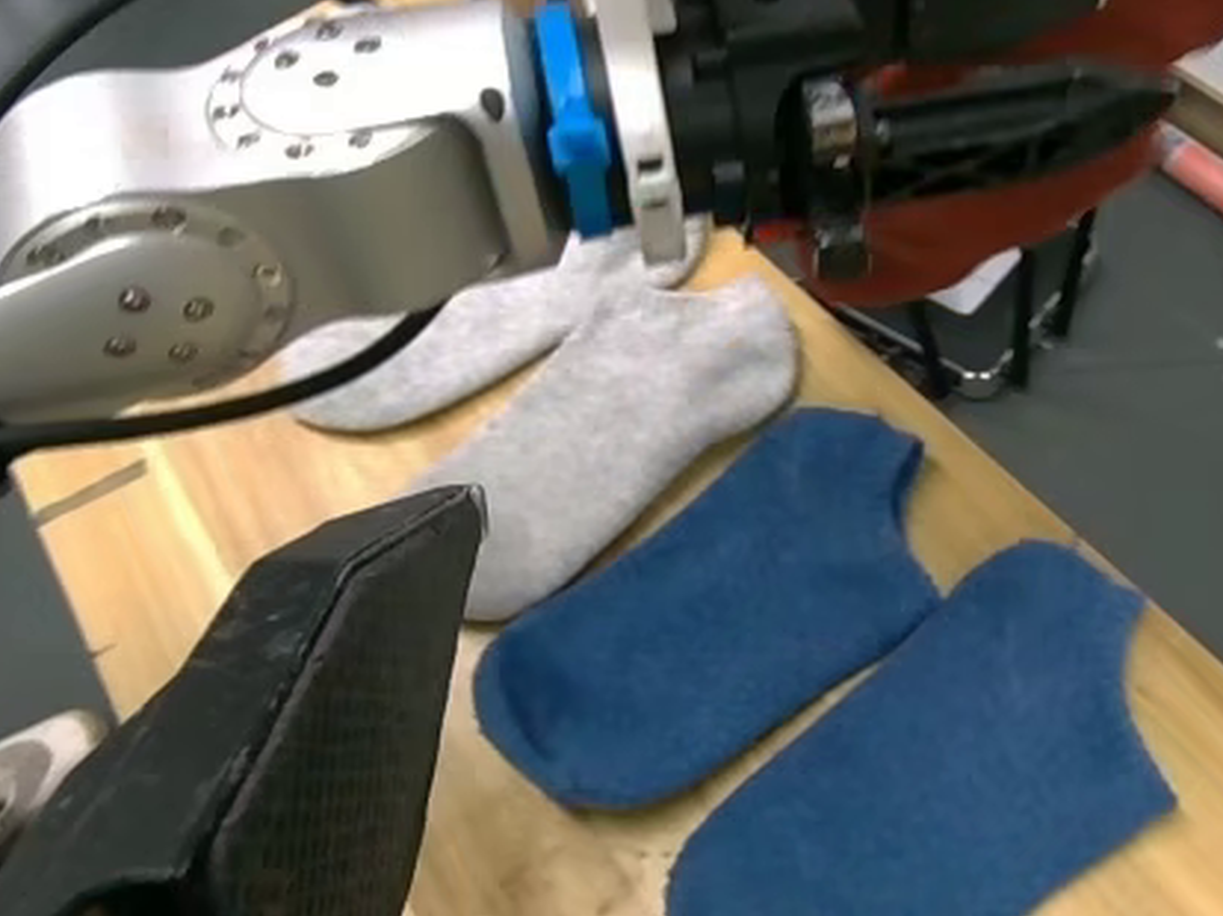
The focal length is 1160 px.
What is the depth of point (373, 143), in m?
0.224
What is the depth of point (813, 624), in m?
0.372
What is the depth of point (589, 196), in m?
0.243
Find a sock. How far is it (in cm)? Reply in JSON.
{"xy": [982, 766], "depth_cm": 34.0}
